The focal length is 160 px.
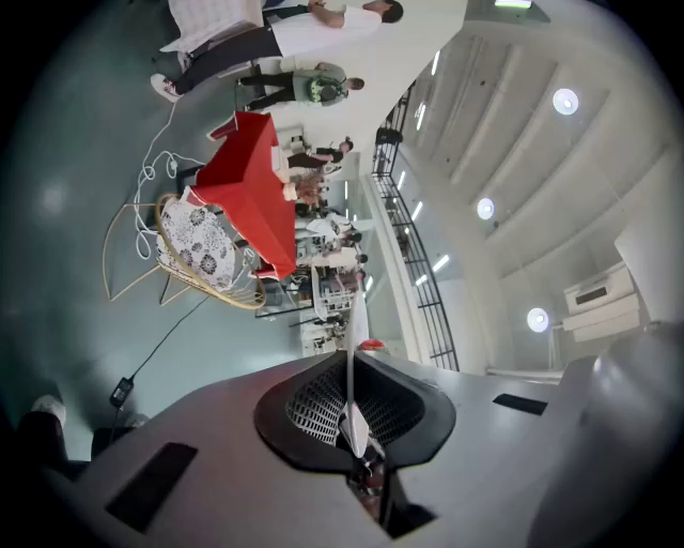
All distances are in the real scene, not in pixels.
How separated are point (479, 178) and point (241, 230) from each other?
20.257 ft

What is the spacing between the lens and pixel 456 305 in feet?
12.634

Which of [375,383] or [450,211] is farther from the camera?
[450,211]

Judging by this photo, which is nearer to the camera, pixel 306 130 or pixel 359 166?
pixel 306 130

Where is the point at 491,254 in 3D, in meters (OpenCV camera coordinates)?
(4.389, -0.544, 3.937)

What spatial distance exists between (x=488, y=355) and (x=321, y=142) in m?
6.759

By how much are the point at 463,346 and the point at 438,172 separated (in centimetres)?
586.1

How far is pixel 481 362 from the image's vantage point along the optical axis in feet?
10.827

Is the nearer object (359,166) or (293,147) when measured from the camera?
(293,147)

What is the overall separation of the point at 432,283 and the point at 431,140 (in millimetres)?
5087

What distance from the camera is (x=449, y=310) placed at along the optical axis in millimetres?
3810

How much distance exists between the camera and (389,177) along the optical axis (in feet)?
17.483

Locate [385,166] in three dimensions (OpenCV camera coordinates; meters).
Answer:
(1.397, -3.820, 5.157)

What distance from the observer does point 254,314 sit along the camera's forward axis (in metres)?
1.766

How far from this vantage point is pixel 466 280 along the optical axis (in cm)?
390.0

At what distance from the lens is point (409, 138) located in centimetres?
467.5

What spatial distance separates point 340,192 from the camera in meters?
5.863

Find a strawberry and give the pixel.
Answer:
[371,346]
